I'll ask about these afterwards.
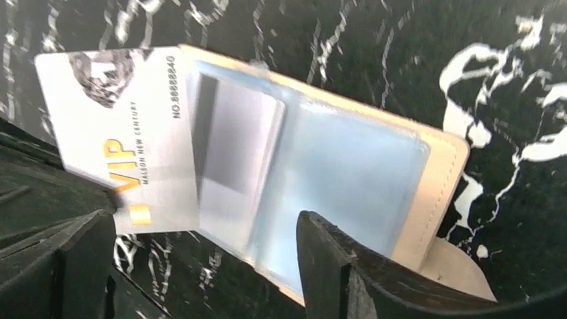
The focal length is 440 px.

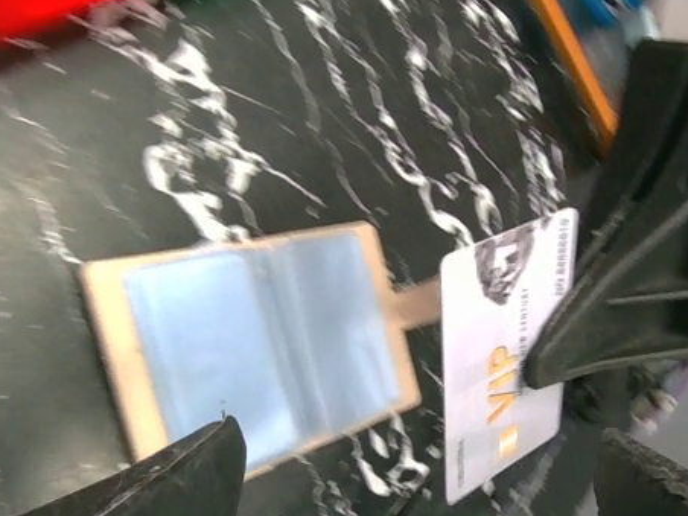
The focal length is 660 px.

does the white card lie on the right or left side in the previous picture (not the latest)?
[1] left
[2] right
1
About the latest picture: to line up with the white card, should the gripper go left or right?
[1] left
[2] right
2
